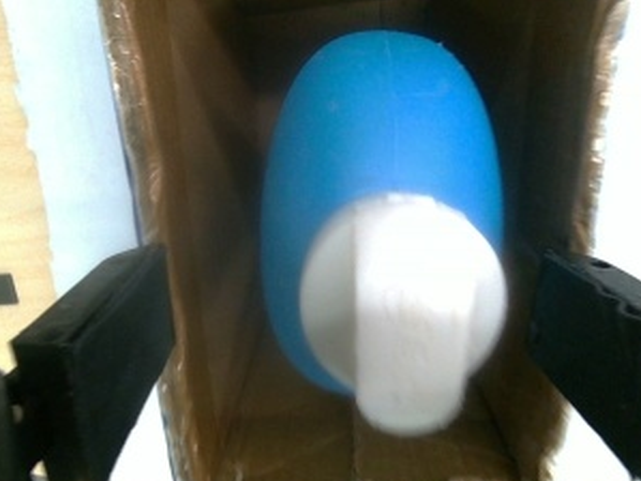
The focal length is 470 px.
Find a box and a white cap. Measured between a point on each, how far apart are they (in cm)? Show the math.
Box: at (277, 447), depth ≈ 14.1 cm
White cap: at (404, 286), depth ≈ 7.4 cm
Offset across the image ≈ 5.9 cm
Depth offset = 14.1 - 7.4 = 6.7 cm
Straight-line distance = √(offset across the image² + depth offset²) = √(5.9² + 6.7²) = 8.9 cm
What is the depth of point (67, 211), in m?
0.277
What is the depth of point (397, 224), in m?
0.076
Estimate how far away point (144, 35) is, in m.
0.100
